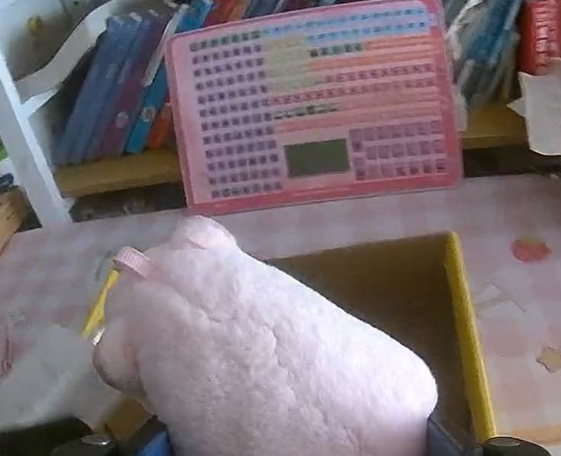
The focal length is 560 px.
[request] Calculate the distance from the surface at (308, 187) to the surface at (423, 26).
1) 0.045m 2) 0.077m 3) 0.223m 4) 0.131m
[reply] 3)
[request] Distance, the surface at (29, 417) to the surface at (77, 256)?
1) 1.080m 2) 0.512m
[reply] 2)
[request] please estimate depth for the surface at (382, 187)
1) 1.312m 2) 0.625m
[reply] 2)
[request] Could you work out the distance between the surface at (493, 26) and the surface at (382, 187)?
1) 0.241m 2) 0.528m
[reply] 1)
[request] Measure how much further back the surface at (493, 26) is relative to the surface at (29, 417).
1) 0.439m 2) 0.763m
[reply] 1)
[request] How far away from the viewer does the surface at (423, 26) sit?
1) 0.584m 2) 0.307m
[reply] 1)
